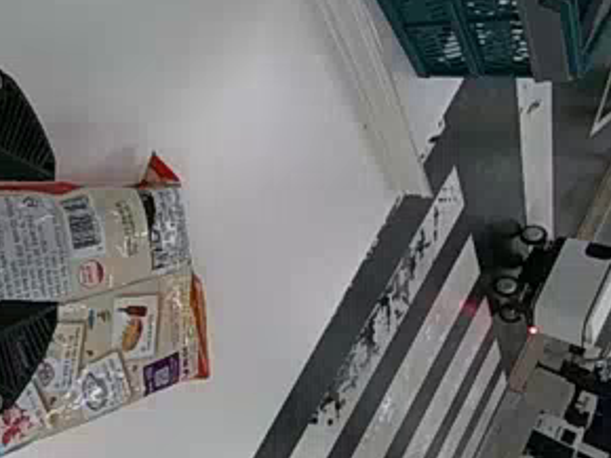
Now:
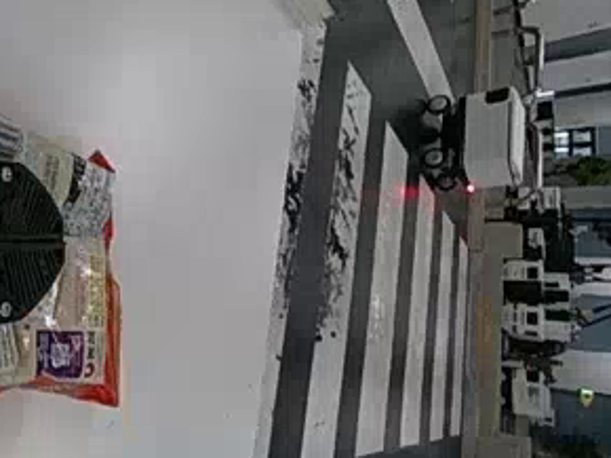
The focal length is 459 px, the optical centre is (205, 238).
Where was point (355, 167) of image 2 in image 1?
[418, 269]
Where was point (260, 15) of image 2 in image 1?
[356, 182]
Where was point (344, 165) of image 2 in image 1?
[408, 265]
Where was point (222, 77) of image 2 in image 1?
[292, 237]
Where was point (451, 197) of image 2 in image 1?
[510, 329]
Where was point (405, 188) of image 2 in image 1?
[464, 304]
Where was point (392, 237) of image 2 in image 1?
[430, 348]
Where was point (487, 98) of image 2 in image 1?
[588, 249]
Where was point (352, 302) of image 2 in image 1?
[362, 398]
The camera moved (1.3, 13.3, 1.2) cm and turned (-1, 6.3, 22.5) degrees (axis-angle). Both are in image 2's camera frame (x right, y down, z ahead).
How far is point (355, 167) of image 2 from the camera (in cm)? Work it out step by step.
Same point in image 1: (418, 269)
Lens distortion: small
Without the rotation = (418, 269) rotated by (1, -6.3, -22.5) degrees = (355, 189)
Disparity in y = 189 - 167 = 22 px
Pixels from centre = 189 - 238 = -49 px
Depth = (focal length · move down - pixels from centre · move ahead) / disparity = (459 · 13.3 - (-49) · 1.2) / 22 = (6104.7 - (-58.8)) / 22 = 6163.5 / 22 = 280.2 cm
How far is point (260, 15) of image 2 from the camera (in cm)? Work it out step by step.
Same point in image 1: (356, 182)
Lens distortion: small
Without the rotation = (356, 182) rotated by (1, -6.3, -22.5) degrees = (270, 133)
Disparity in y = 133 - 15 = 118 px
Pixels from centre = 133 - 238 = -105 px
Depth = (focal length · move down - pixels from centre · move ahead) / disparity = (459 · 13.3 - (-105) · 1.2) / 118 = (6104.7 - (-126)) / 118 = 6230.7 / 118 = 52.8 cm
